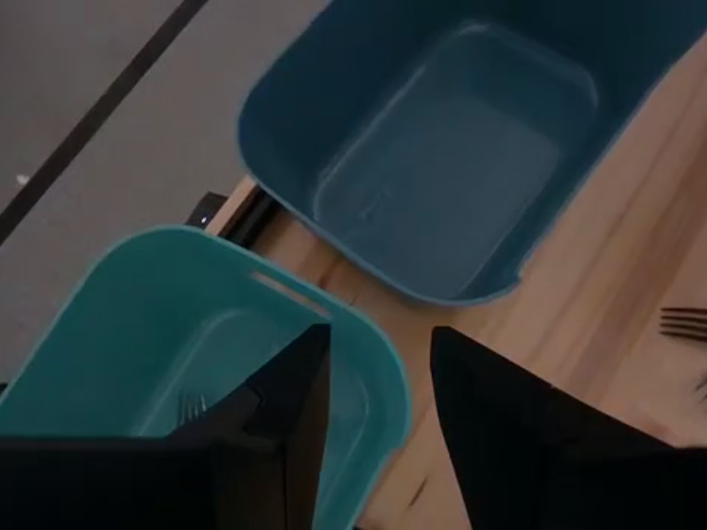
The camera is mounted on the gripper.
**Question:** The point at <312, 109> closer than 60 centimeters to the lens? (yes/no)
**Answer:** yes

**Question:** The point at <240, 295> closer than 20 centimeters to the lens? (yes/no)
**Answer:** no

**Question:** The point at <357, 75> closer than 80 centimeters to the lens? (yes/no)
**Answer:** yes

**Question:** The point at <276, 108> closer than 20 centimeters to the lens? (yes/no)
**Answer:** no

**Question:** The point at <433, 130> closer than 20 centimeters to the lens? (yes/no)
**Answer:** no

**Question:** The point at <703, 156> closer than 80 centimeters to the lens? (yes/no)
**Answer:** yes

